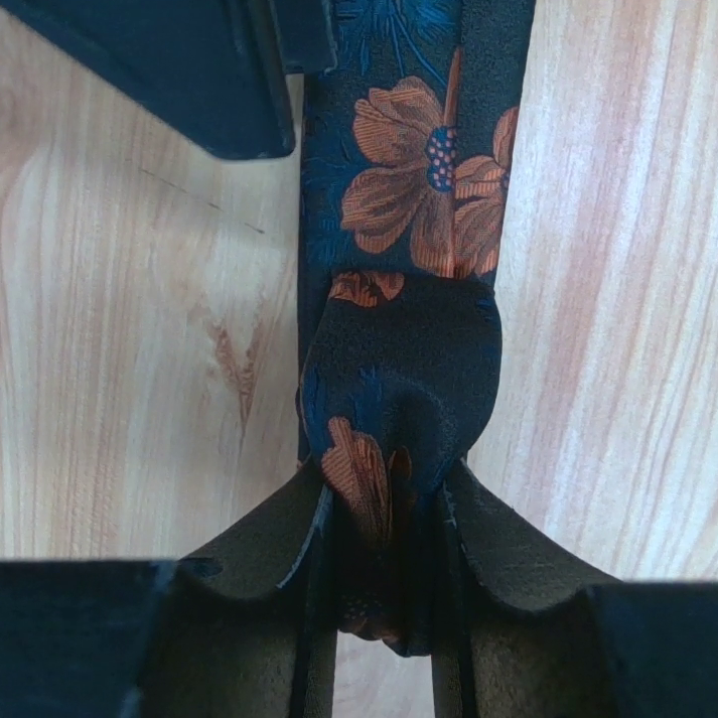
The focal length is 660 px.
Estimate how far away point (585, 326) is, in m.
0.155
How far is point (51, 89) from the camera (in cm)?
14.7
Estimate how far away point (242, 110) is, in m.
0.090
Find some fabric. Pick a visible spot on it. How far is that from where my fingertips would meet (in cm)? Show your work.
Where the fingertips would meet: at (388, 445), depth ~ 14.9 cm
Fabric: at (411, 112), depth ~ 13.8 cm
Forward = object depth - fingertip depth = 13.8 - 14.9 = -1.1 cm
Right of the fingertips ~ 0.5 cm
Down from the fingertips ~ -7.2 cm
Straight-line distance = sqrt(forward**2 + right**2 + down**2) = sqrt((-1.1)**2 + 0.5**2 + (-7.2)**2) = 7.3 cm
